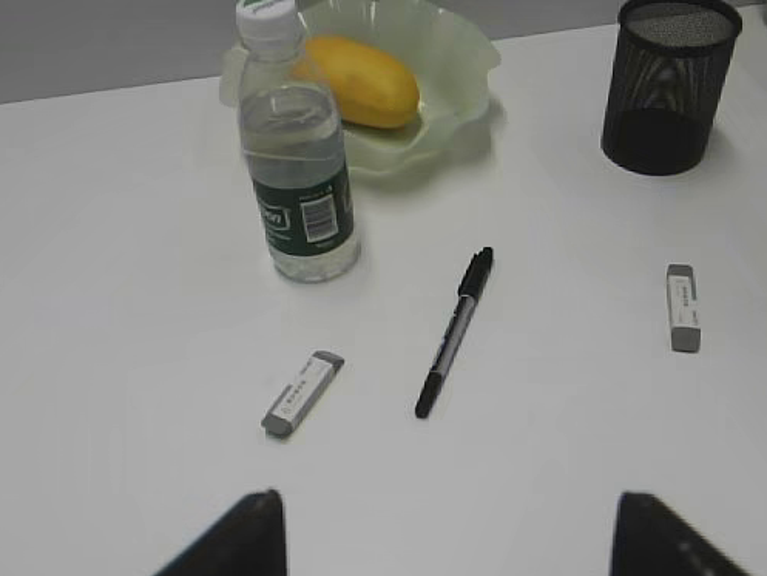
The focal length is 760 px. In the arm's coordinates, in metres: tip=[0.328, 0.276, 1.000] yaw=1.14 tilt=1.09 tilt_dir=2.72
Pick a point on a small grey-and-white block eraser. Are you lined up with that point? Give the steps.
Small grey-and-white block eraser: pixel (681, 284)
Going straight down, the gripper lands: below the image
Error right in the image ≈ 0.147 m
Error up in the image ≈ 0.284 m
Image right, in the arm's axes = (cos(yaw), sin(yaw)) = (cos(1.14), sin(1.14)) = (0.418, 0.909)
Image up, in the arm's axes = (-sin(yaw), cos(yaw)) = (-0.909, 0.418)
Move = error right · image right + error up · image up = 0.147 · (0.418, 0.909) + 0.284 · (-0.909, 0.418) = (-0.197, 0.252) m
Target = tip + move = (0.328, 0.276) + (-0.197, 0.252) = (0.131, 0.528) m
Length of the move = √((-0.197)² + 0.252²) = 0.320 m
Lined up (within 0.02 m)? 0.320 ≥ 0.02, so no
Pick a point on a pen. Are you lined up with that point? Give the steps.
Pen: pixel (471, 286)
Going straight down, the gripper lands: below the image
Error right in the image ≈ 0.018 m
Error up in the image ≈ 0.288 m
Image right, in the arm's axes = (cos(yaw), sin(yaw)) = (cos(1.14), sin(1.14)) = (0.418, 0.909)
Image up, in the arm's axes = (-sin(yaw), cos(yaw)) = (-0.909, 0.418)
Move = error right · image right + error up · image up = 0.018 · (0.418, 0.909) + 0.288 · (-0.909, 0.418) = (-0.254, 0.137) m
Target = tip + move = (0.328, 0.276) + (-0.254, 0.137) = (0.074, 0.413) m
Length of the move = √((-0.254)² + 0.137²) = 0.289 m
Lined up (within 0.02 m)? 0.289 ≥ 0.02, so no
